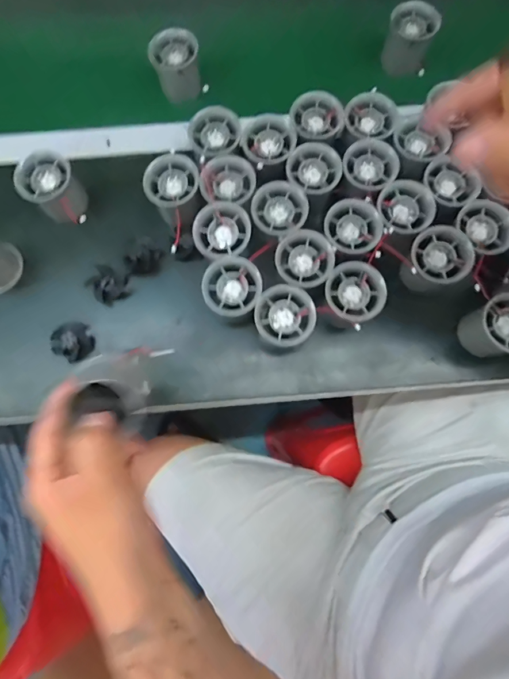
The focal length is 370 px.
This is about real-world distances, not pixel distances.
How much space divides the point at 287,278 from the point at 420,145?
0.201 meters

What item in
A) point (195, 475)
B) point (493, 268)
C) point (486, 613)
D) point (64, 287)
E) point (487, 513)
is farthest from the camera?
point (195, 475)

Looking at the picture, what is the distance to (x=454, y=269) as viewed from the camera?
0.359 meters

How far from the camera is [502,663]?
8.80 inches

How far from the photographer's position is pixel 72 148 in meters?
0.435

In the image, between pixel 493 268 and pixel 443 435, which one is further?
pixel 443 435

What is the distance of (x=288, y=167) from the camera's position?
0.374m

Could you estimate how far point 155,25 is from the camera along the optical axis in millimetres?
625

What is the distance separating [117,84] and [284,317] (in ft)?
1.924

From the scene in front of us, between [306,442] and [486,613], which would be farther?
[306,442]

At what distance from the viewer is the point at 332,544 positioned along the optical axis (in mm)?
491

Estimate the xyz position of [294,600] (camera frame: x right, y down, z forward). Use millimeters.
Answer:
(48, 315, 457)

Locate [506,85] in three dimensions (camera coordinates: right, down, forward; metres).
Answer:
(0.135, -0.136, 0.194)

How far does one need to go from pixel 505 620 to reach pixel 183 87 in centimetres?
55.8

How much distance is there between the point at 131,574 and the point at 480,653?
0.748 feet

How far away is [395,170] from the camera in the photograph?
374mm

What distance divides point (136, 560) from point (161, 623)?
0.043m

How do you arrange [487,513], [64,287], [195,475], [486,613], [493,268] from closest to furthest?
1. [486,613]
2. [487,513]
3. [493,268]
4. [64,287]
5. [195,475]

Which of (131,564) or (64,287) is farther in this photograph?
(64,287)

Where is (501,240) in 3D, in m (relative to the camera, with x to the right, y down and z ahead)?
(0.249, -0.101, 0.372)

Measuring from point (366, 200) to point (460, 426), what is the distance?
0.968 feet

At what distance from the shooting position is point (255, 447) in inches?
41.45

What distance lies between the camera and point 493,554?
287 millimetres
